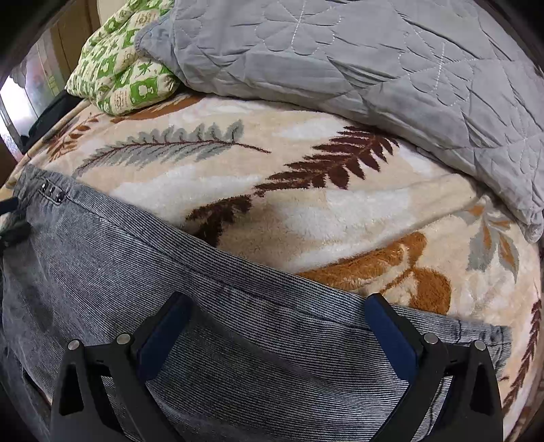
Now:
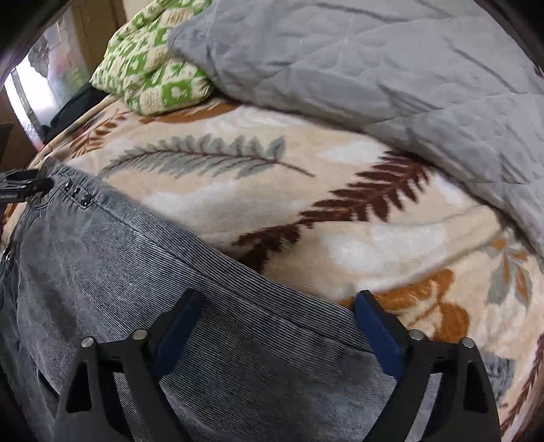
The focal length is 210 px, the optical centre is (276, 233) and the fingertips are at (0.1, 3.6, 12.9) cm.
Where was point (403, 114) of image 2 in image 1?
[358, 86]
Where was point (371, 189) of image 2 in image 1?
[330, 160]
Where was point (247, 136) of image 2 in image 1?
[207, 124]
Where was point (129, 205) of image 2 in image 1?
[96, 195]
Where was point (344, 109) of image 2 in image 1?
[299, 89]
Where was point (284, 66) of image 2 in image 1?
[240, 54]
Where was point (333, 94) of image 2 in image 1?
[288, 75]
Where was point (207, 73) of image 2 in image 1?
[172, 70]
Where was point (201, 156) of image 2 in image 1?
[165, 145]
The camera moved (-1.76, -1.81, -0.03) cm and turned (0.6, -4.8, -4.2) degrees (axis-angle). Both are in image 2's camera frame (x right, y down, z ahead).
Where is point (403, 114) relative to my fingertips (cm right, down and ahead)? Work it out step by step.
In image 1: (358, 86)
Lens distortion: too large to triangulate
Estimated depth ≈ 13.8 cm
Right of the camera ≈ 11.2 cm
Down from the camera ≈ -10.6 cm
From the fingertips = (right, down, depth) - fingertips = (11.2, -10.6, 13.8) - (0.1, 3.6, 12.9) = (11.1, -14.2, 0.9) cm
If I closed now, would that point be between the fingertips? no
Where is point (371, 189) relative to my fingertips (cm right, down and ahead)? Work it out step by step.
In image 1: (330, 160)
Lens distortion: small
With the camera's turn undone = (330, 160) rotated by (-0.6, 4.8, 4.2) degrees = (354, 165)
Shift in y = 165 - 189 = -24 px
Pixels from centre = 165 - 233 = -68 px
Depth = (focal length · move down - pixels from centre · move ahead) / shift = (210 · (-1.81) - (-68) · (-0.03)) / (-24) = (-380.1 - 2.04) / (-24) = -382.14 / (-24) = 15.9 cm
Right of the camera ≈ 7.9 cm
Down from the camera ≈ -3.7 cm
From the fingertips = (right, down, depth) - fingertips = (7.9, -3.7, 15.9) - (0.1, 3.6, 12.9) = (7.8, -7.3, 3.0) cm
If I closed now, would that point be between the fingertips? no
